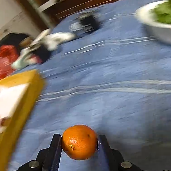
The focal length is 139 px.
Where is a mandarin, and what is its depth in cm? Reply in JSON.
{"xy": [79, 142], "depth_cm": 11.5}
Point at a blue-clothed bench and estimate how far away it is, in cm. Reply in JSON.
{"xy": [125, 73], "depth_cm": 20.4}
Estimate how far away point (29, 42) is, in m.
0.359
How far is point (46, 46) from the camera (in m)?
0.382
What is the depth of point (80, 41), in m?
0.349
